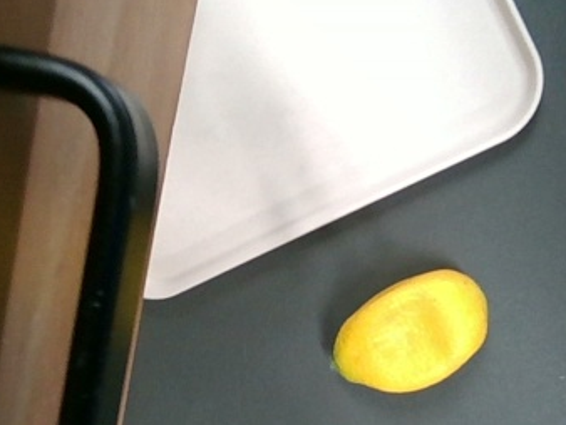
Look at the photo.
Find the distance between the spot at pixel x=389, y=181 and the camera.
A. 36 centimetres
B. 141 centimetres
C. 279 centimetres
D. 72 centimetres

A

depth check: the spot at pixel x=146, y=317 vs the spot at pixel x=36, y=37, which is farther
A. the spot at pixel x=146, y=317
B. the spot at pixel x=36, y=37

A

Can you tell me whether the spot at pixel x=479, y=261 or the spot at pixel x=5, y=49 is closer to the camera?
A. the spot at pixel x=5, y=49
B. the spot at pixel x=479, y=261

A

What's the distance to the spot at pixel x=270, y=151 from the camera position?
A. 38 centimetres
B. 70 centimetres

A

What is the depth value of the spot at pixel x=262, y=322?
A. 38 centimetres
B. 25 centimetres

A

